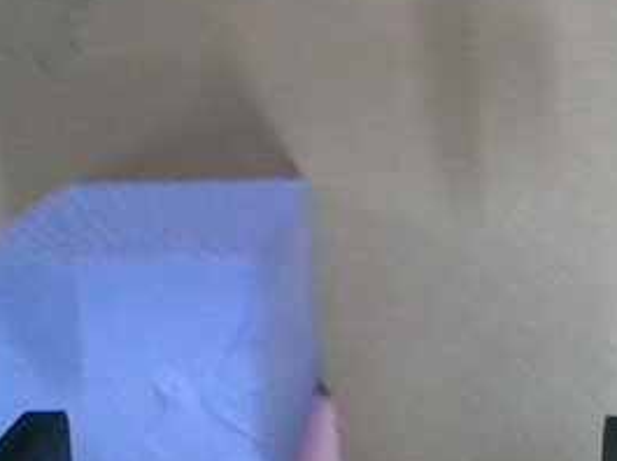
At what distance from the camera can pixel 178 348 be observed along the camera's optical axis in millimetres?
176

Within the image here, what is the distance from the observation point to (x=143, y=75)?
223 millimetres

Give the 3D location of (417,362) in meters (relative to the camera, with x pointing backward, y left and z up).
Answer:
(-0.237, -0.029, -0.034)

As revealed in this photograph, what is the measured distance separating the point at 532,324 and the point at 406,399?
0.038 metres

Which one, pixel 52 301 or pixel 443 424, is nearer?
pixel 52 301

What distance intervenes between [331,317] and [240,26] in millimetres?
77

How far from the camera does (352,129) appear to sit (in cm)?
22.1

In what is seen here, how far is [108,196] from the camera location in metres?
0.218

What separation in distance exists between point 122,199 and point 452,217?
0.080 metres

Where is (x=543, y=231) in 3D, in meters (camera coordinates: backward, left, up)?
(-0.223, -0.059, 0.000)

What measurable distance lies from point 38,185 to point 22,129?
15mm

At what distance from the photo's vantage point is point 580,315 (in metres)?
0.228

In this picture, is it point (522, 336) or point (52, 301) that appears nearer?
point (52, 301)

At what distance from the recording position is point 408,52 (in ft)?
0.700

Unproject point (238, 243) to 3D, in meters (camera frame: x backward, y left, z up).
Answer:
(-0.178, 0.013, -0.002)

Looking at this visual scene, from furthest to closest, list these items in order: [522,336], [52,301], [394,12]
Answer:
[522,336] → [394,12] → [52,301]

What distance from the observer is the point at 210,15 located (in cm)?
21.6

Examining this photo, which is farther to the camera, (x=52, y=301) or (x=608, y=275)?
(x=608, y=275)

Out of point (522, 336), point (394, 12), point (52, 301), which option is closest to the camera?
point (52, 301)

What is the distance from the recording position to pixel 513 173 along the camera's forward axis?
8.63 inches

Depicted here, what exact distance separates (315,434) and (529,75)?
10.0 centimetres

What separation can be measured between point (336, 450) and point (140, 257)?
0.094 m

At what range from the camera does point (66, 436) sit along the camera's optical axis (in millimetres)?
159
